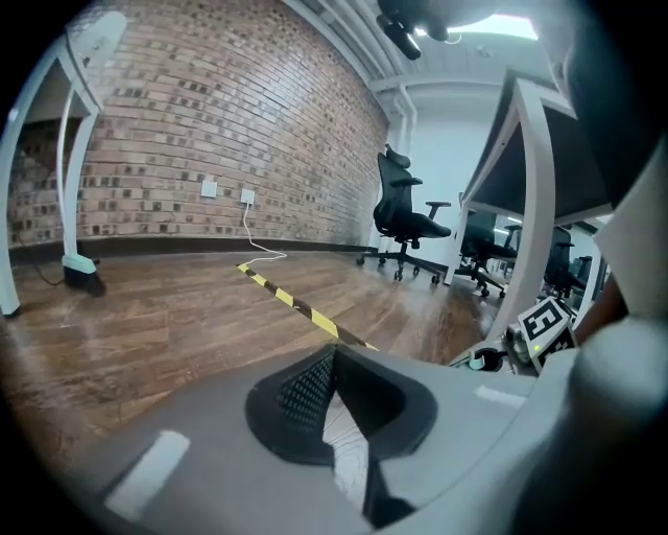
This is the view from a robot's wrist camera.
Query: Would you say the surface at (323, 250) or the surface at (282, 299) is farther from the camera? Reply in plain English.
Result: The surface at (323, 250) is further.
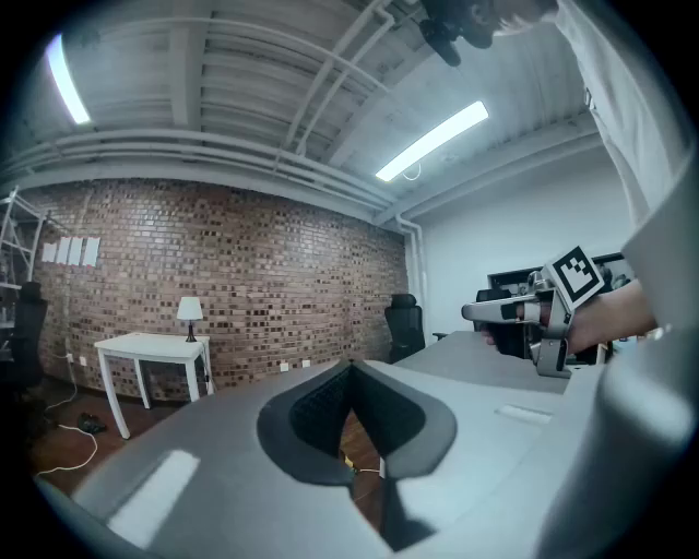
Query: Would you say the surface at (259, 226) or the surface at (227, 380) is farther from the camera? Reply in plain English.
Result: The surface at (259, 226) is further.
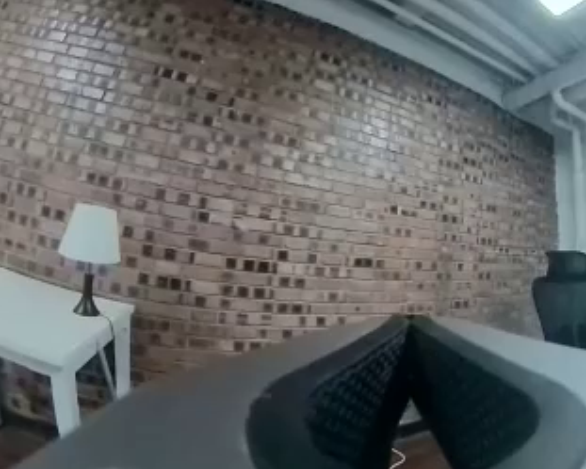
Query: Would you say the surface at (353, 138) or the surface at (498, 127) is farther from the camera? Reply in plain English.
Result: The surface at (498, 127) is further.
